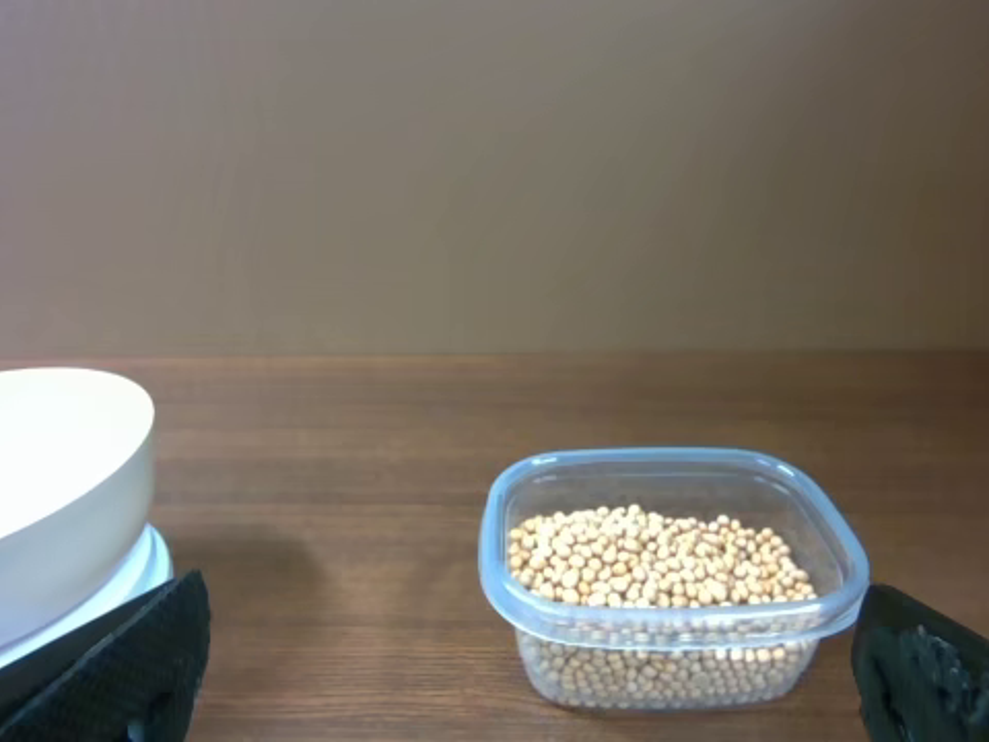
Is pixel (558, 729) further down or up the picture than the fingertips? In the picture, pixel (558, 729) appears further down.
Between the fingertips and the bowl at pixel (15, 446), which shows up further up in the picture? The bowl at pixel (15, 446) is further up in the picture.
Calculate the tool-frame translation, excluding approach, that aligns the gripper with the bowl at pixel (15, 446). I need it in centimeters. Move the gripper 28.0 cm to the left and 11.4 cm down.
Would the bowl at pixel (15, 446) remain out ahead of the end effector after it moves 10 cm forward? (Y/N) Y
